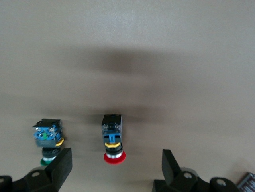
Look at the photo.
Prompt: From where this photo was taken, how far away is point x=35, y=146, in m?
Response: 0.288m

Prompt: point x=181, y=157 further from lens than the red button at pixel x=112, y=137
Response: Yes

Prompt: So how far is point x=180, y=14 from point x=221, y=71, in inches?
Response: 4.2in

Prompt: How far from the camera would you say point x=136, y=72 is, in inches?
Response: 9.4in

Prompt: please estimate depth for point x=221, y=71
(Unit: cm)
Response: 23.5cm

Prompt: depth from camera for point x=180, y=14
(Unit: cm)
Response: 20.8cm

